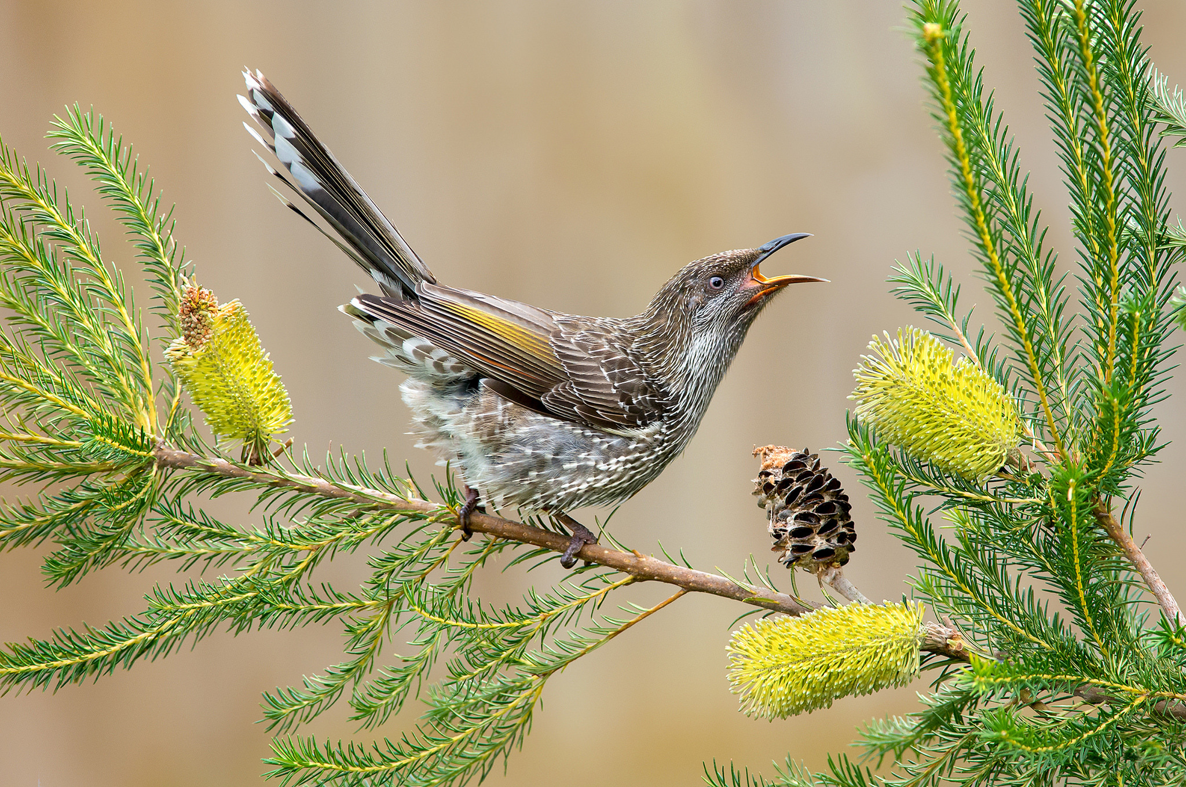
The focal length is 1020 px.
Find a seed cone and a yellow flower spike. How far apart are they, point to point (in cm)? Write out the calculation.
Seed cone: pixel (804, 509), depth ≈ 46.8 cm
Yellow flower spike: pixel (823, 658), depth ≈ 37.7 cm
Offset across the image ≈ 4.7 cm
Depth offset = 46.8 - 37.7 = 9.1 cm
Distance = √(offset across the image² + depth offset²) = √(4.7² + 9.1²) = 10.2 cm
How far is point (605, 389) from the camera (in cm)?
70.0
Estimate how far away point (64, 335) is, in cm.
50.0
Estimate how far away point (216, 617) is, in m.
0.49
